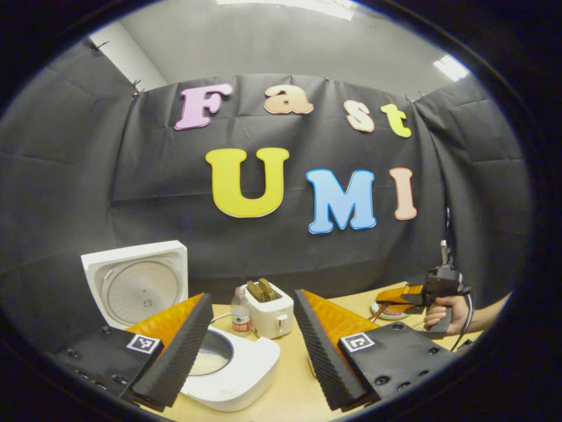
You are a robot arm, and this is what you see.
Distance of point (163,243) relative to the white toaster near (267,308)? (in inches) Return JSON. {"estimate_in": 16.1}
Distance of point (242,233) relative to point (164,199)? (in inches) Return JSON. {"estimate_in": 15.7}
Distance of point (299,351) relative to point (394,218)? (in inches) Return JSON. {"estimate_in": 34.5}
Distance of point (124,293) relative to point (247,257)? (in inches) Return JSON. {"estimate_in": 22.8}
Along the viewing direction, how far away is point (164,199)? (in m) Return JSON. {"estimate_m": 0.723}
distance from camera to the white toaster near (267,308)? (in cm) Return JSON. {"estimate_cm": 54.8}
